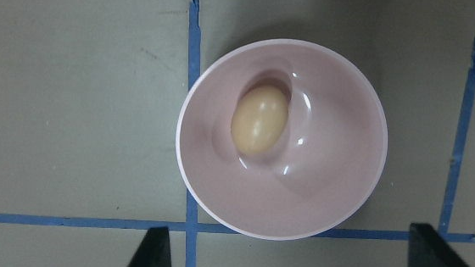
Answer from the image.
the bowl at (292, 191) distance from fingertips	17.2 centimetres
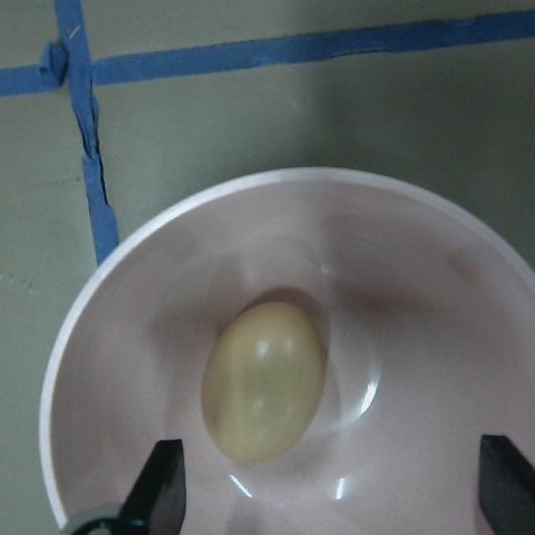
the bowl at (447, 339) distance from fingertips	6.0 centimetres
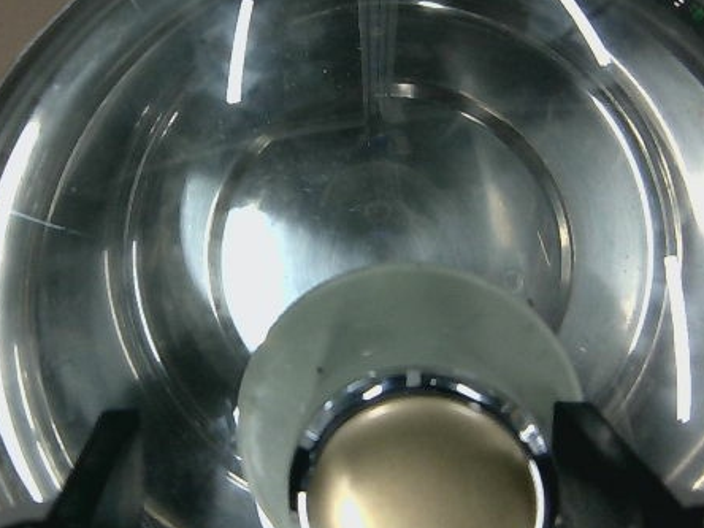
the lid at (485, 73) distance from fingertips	14.4 centimetres
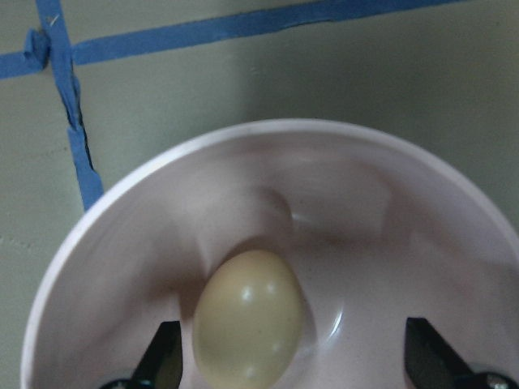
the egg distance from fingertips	2.6 centimetres
